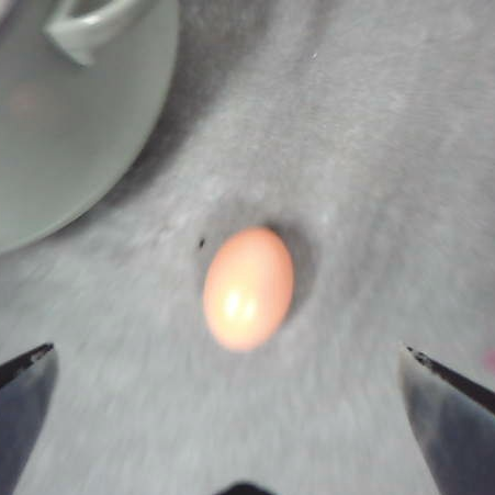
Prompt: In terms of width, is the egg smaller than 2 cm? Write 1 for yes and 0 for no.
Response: 0

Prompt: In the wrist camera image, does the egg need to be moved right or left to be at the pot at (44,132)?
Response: left

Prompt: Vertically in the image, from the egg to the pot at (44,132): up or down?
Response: up

